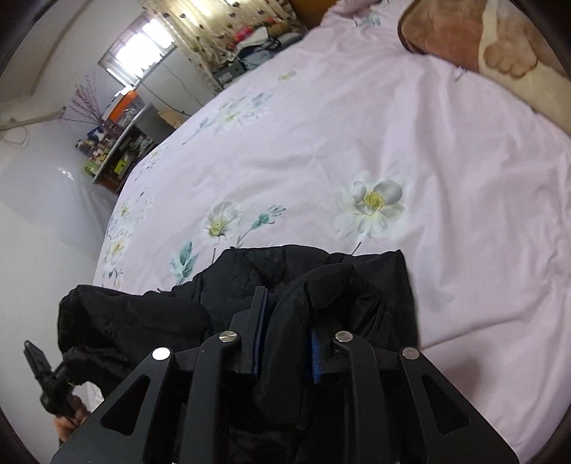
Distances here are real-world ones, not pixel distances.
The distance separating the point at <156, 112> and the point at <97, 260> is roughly 129 centimeters.
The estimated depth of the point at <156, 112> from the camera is 142 centimeters.
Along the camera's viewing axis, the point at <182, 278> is 40 centimeters out.
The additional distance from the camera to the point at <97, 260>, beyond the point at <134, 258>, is 63 centimeters.
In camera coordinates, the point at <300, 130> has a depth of 39 centimeters.
